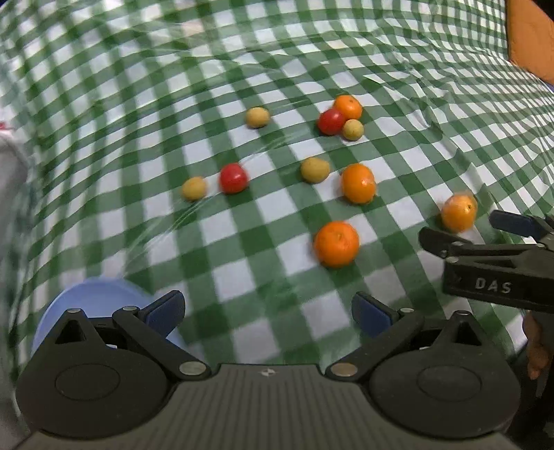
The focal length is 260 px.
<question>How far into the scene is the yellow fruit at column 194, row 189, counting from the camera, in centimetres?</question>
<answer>About 25.7cm.</answer>
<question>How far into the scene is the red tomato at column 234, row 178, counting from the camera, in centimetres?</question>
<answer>About 25.2cm.</answer>
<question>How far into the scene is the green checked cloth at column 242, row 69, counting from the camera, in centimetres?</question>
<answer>About 36.0cm.</answer>
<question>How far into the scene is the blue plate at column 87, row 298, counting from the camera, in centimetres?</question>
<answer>About 19.9cm.</answer>
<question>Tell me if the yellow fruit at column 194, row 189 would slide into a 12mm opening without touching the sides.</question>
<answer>No</answer>
